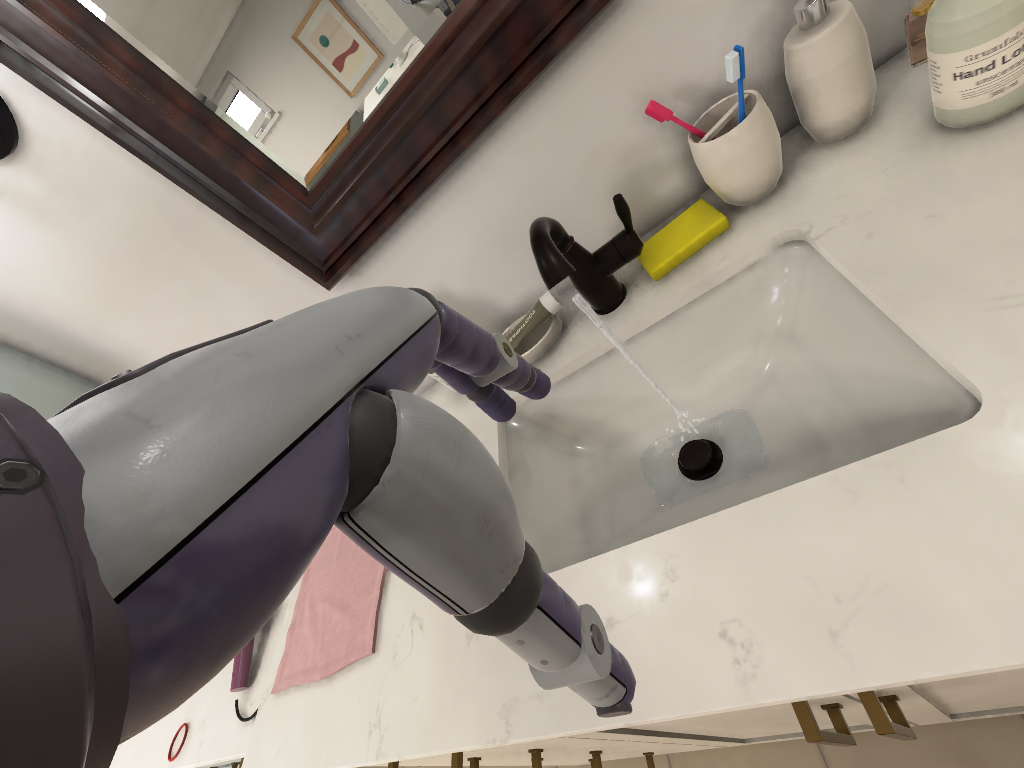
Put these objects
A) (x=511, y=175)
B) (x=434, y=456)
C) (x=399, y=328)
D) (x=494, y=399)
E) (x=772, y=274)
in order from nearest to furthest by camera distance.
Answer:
(x=434, y=456), (x=399, y=328), (x=494, y=399), (x=772, y=274), (x=511, y=175)

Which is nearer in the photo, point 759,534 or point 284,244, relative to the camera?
point 759,534

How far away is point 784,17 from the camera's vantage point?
1.592ft

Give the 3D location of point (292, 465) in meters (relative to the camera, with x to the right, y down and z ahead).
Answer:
(-0.032, 0.012, 0.062)

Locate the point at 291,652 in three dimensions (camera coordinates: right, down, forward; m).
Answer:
(-0.368, 0.448, 0.719)

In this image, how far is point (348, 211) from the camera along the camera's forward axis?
593mm

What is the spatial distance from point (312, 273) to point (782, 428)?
2.199 feet

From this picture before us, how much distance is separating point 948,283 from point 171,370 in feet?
1.673

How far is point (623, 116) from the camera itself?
21.57 inches

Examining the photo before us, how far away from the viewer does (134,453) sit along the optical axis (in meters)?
0.050

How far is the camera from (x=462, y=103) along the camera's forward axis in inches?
19.88

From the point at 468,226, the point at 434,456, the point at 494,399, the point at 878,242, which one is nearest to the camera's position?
the point at 434,456

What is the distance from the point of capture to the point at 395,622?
593 mm

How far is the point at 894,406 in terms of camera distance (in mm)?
404

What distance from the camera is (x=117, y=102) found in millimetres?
488

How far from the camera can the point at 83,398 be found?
0.214ft

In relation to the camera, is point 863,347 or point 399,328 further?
point 863,347

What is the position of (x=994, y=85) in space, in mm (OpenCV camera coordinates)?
(420, -260, 375)

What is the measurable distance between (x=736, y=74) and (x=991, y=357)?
33.5cm

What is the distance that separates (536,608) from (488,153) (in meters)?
0.590

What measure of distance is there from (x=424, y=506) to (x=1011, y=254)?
496mm

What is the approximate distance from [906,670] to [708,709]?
0.421ft
